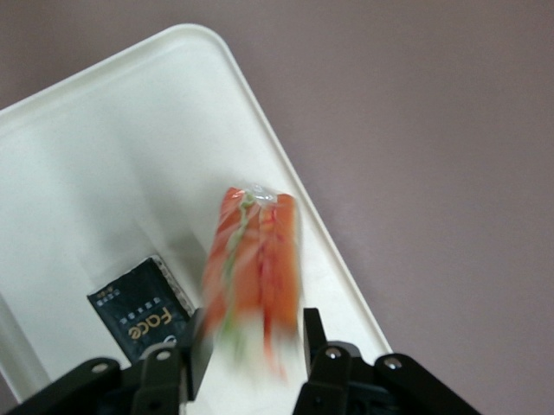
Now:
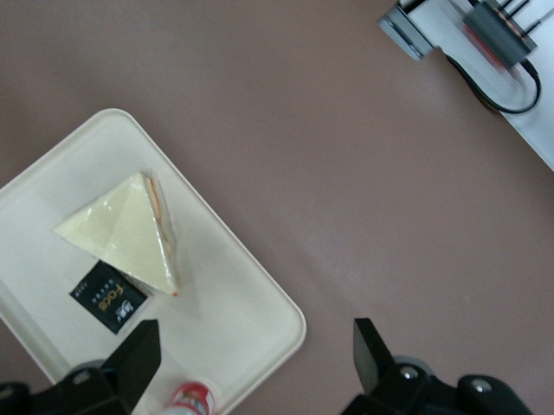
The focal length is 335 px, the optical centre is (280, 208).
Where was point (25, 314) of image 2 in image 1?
[9, 312]
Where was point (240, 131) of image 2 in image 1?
[377, 108]
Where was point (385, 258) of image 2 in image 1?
[532, 333]
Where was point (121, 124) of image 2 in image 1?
[204, 53]
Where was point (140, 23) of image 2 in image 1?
out of view
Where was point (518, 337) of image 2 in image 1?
out of view
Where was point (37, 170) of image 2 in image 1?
[61, 96]
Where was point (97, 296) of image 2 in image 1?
[130, 316]
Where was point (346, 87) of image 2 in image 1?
[537, 79]
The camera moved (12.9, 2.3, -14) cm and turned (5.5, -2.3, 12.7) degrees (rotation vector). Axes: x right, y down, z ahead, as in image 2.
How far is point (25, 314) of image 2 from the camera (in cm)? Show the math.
Match in image 1: (9, 312)
Lens distortion: small
Corrected for the turn = (9, 312) rotated by (-5.5, 2.3, -12.7) degrees = (52, 402)
Shift in y = 402 - 314 = 88 px
Pixels from centre = 402 - 208 = 194 px
Depth = (focal length × move down - pixels from centre × move ahead) / shift = (335 × 2.3 - 194 × (-14)) / 88 = (770.5 - (-2716)) / 88 = 3486.5 / 88 = 39.6 cm
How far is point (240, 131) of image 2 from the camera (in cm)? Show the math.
Match in image 1: (377, 108)
Lens distortion: small
Corrected for the turn = (377, 108) rotated by (-5.5, 2.3, -12.7) degrees = (368, 121)
Shift in x = 368 - 240 = 128 px
Pixels from centre = 368 - 280 = 88 px
Depth = (focal length × move right - pixels from centre × move ahead) / shift = (335 × 12.9 - 88 × (-14)) / 128 = (4321.5 - (-1232)) / 128 = 5553.5 / 128 = 43.4 cm
